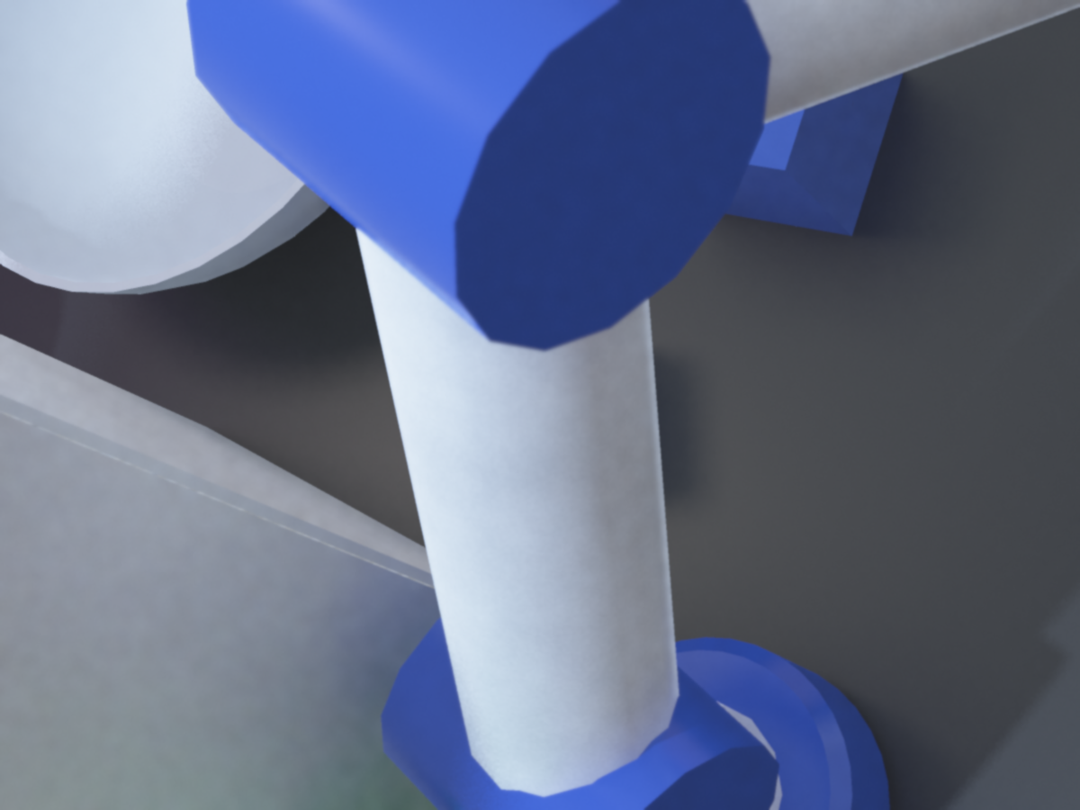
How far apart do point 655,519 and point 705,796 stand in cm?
8.3

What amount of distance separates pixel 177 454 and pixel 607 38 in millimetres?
219

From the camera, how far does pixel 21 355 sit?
0.561 m

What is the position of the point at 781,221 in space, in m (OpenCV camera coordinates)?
(0.068, -0.051, 0.613)

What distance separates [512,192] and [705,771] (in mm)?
190

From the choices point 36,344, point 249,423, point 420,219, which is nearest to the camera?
point 420,219

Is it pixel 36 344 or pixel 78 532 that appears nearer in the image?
pixel 78 532

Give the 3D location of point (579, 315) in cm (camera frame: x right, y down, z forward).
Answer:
(0.6, -1.3, 32.9)

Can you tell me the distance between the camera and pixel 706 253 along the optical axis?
623 millimetres

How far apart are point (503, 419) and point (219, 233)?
14.00 inches

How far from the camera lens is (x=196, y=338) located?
2.309 ft

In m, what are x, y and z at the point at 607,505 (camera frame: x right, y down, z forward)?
(0.012, 0.018, 0.386)

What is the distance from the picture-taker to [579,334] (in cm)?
33.2

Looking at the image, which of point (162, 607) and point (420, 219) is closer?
point (420, 219)

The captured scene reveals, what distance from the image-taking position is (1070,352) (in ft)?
1.850

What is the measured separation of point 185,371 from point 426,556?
0.475 ft

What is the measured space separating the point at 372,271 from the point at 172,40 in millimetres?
412

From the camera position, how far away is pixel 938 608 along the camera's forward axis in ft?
1.842

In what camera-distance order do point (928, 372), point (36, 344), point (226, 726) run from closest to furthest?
point (226, 726)
point (928, 372)
point (36, 344)

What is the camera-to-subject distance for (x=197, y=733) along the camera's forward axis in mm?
477

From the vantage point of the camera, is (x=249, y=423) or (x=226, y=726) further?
(x=249, y=423)

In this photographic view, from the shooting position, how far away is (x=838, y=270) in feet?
1.975

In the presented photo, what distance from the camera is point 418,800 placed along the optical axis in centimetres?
55.8
